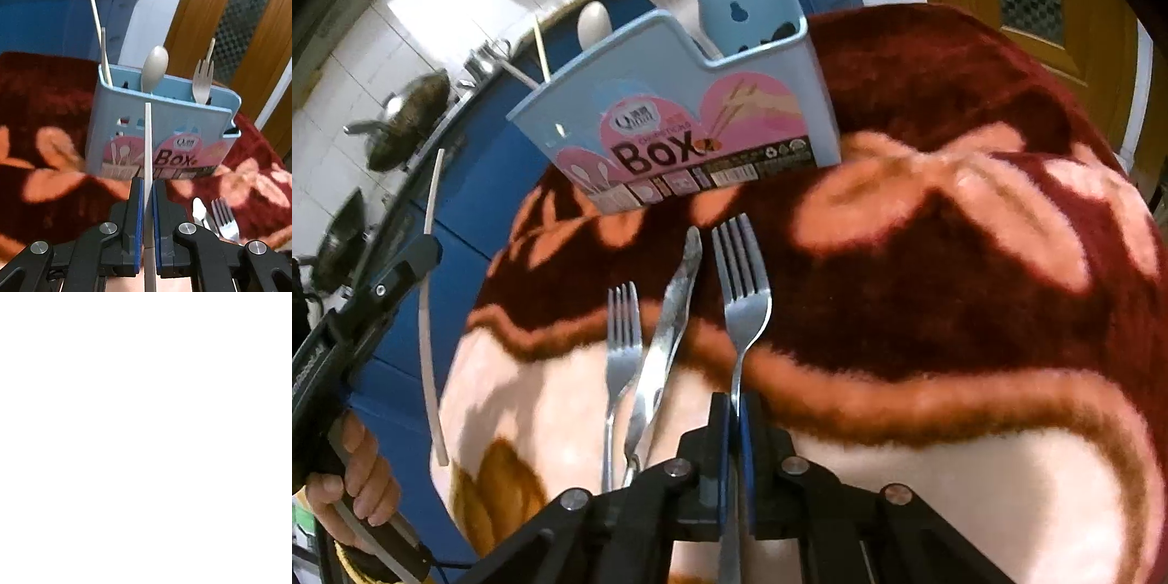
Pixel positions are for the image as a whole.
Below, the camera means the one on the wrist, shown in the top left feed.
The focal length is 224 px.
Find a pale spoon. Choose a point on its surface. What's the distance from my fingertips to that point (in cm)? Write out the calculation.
Where the fingertips would meet: pixel (149, 184), depth ~ 13.1 cm
Pale spoon: pixel (155, 67), depth ~ 24.6 cm
Ahead = object depth - fingertip depth = 24.6 - 13.1 = 11.5 cm
Right of the fingertips ~ 0.6 cm
Down from the fingertips ~ -10.1 cm
Distance = sqrt(ahead**2 + right**2 + down**2) = sqrt(11.5**2 + 0.6**2 + (-10.1)**2) = 15.3 cm
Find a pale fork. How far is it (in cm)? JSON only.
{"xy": [202, 81], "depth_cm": 27.3}
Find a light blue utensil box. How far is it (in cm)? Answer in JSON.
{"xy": [159, 139], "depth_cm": 23.2}
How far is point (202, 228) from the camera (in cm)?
7.8
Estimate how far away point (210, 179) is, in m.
0.30
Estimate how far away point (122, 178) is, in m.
0.26
